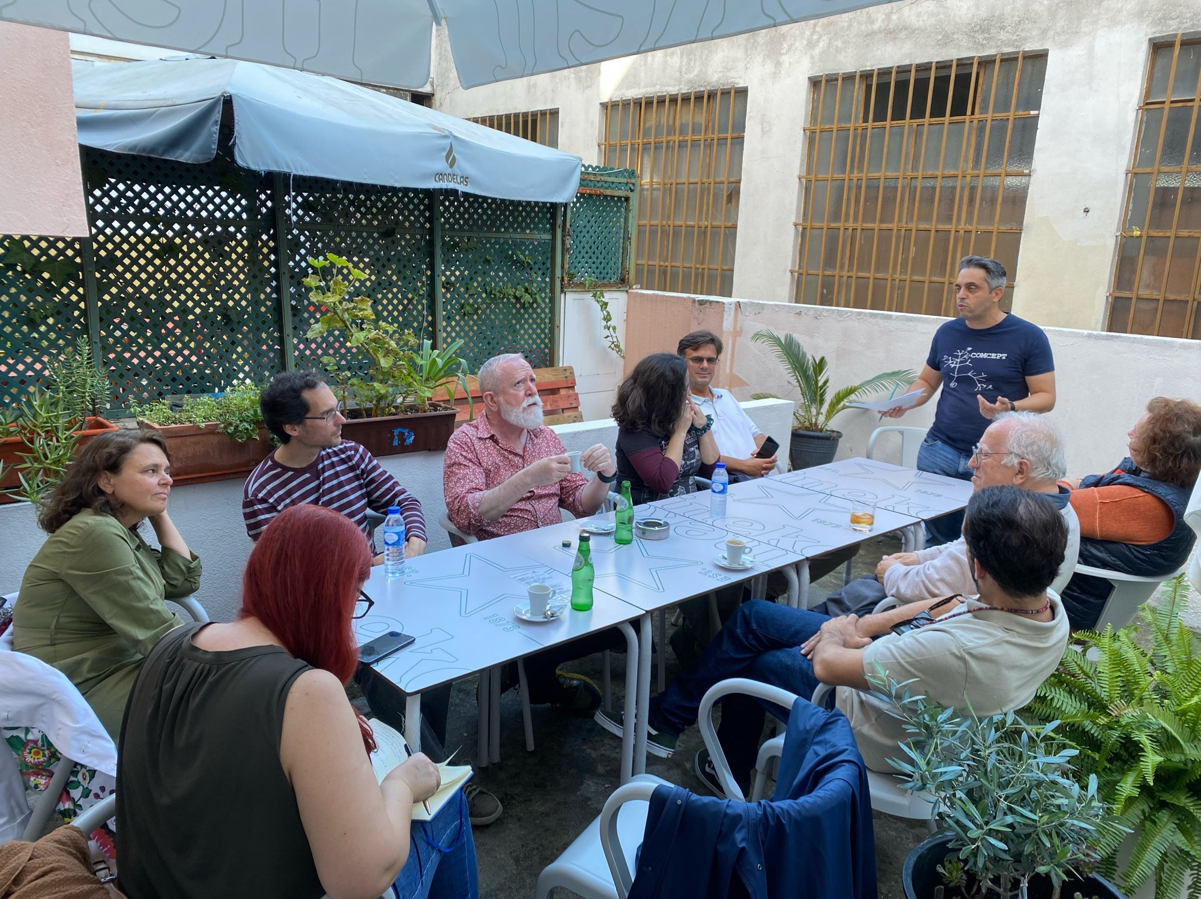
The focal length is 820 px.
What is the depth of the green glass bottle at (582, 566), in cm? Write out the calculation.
Edges: (583, 530), (582, 610)
True span ≈ 24.3 cm
Span in pixels = √((583 − 582)² + (610 − 530)²) = 80 px
Distance = focal length × true span / span in pixels = 820 × 24.3 / 80 = 249.1 cm
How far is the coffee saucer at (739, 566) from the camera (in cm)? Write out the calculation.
Edges: (713, 560), (754, 562)
True span ≈ 14.4 cm
Span in pixels = √((754 − 713)² + (562 − 560)²) = 41 px
Distance = focal length × true span / span in pixels = 820 × 14.4 / 41 = 288.0 cm
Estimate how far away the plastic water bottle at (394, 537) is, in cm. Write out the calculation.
Edges: (394, 505), (394, 577)
True span ≈ 24.4 cm
Span in pixels = 577 − 505 = 72 px
Distance = focal length × true span / span in pixels = 820 × 24.4 / 72 = 277.9 cm
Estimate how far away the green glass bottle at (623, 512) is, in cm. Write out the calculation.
Edges: (625, 480), (623, 544)
True span ≈ 24.1 cm
Span in pixels = √((625 − 623)² + (544 − 480)²) = 64 px
Distance = focal length × true span / span in pixels = 820 × 24.1 / 64 = 308.8 cm
